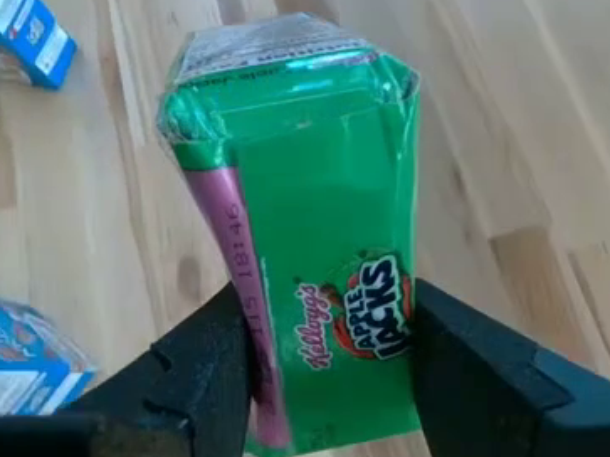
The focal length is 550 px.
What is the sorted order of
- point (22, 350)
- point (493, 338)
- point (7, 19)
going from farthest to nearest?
point (7, 19) > point (22, 350) > point (493, 338)

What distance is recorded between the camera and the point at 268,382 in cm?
9.8

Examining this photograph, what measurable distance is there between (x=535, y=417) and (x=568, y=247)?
33.0 cm

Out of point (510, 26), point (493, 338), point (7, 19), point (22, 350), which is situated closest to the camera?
point (493, 338)

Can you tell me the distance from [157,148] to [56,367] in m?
0.170

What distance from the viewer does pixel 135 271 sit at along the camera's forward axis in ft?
1.238

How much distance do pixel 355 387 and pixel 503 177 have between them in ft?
1.002

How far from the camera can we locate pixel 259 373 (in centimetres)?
9.7

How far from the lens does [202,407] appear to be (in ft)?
0.216

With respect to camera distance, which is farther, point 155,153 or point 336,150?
point 155,153

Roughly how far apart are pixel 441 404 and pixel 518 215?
0.305 metres

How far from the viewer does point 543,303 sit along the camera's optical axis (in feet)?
1.145

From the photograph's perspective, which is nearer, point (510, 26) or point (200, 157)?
point (200, 157)

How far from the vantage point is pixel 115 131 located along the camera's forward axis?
407 millimetres

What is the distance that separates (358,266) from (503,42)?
1.196 feet

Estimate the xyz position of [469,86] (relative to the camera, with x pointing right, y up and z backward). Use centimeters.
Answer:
(11.8, 10.2, -39.1)

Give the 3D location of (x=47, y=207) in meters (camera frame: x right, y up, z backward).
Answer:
(-0.191, 0.016, -0.396)

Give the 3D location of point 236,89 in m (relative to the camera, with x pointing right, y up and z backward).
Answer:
(-0.011, 0.021, -0.083)

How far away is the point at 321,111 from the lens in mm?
82

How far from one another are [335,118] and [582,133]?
349 millimetres

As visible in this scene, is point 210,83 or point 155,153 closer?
point 210,83

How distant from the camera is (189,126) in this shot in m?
0.082

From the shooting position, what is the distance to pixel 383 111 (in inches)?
3.25
